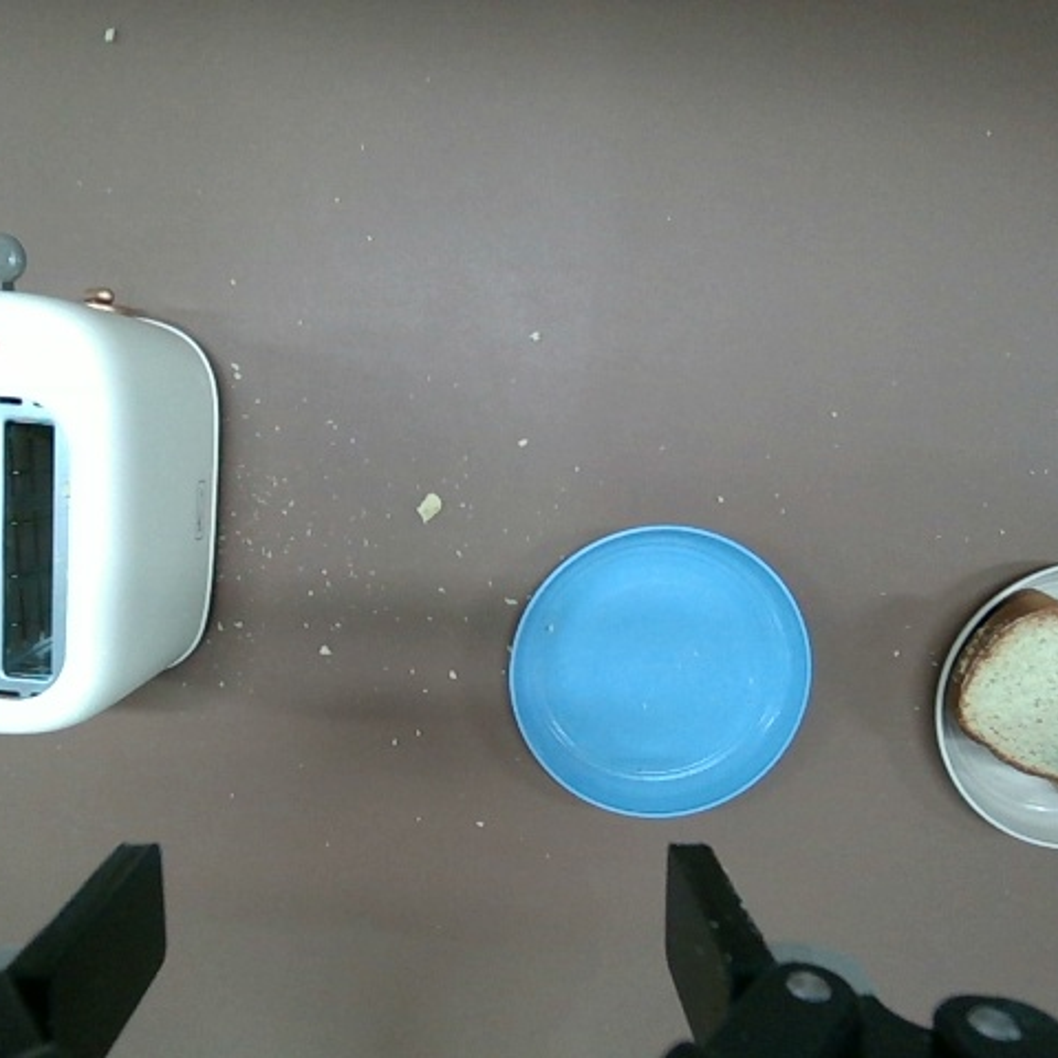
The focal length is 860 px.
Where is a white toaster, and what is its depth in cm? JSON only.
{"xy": [40, 430], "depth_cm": 43.0}
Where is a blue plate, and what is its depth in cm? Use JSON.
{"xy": [664, 660], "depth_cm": 57.9}
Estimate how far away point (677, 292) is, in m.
0.553
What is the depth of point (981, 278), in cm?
55.0
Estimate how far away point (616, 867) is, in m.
0.605
